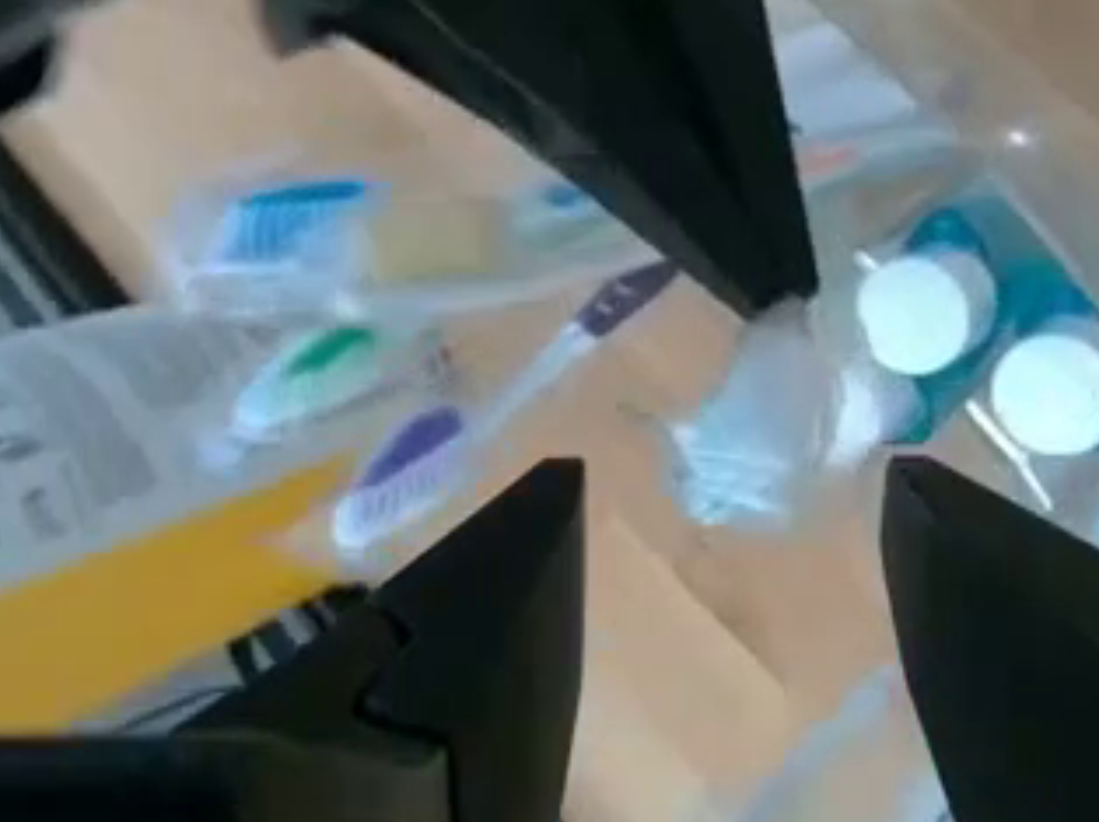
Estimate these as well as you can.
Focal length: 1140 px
The span of the white cap at (932, 292) from edge to edge is 25 millimetres.
The estimated depth of the white cap at (932, 292) from the camera is 209 millimetres.
